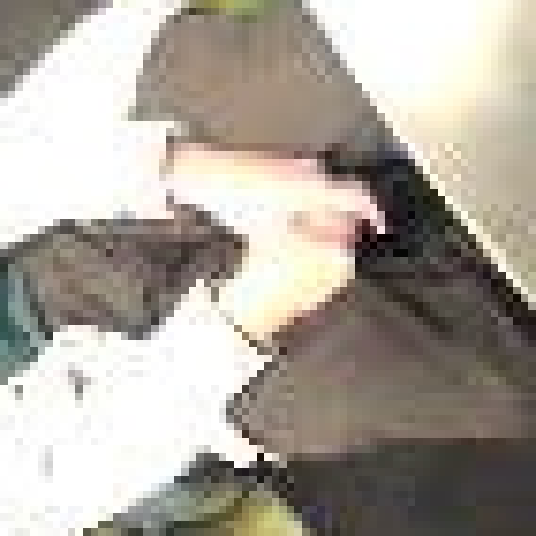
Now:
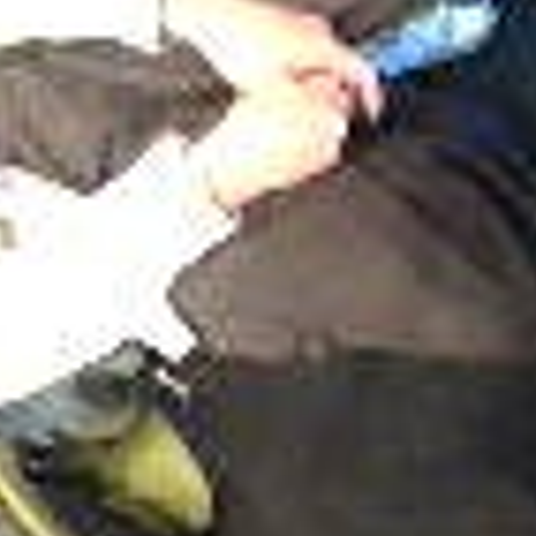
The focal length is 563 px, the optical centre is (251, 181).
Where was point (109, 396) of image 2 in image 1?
[210, 483]
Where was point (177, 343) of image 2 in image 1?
[243, 454]
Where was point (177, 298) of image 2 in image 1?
[234, 415]
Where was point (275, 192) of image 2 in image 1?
[301, 319]
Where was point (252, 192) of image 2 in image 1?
[280, 323]
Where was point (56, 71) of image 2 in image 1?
[94, 236]
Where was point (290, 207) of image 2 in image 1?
[317, 330]
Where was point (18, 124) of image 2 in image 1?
[71, 286]
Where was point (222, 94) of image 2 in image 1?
[237, 242]
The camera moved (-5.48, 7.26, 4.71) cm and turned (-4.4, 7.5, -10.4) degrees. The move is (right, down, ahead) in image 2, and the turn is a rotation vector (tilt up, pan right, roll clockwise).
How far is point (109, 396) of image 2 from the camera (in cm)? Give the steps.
Same point in image 1: (210, 483)
Lens distortion: too large to triangulate
Depth by eye ≈ 102.9 cm
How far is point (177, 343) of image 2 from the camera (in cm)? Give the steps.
Same point in image 1: (243, 454)
Lens distortion: too large to triangulate
Depth by eye ≈ 47.0 cm
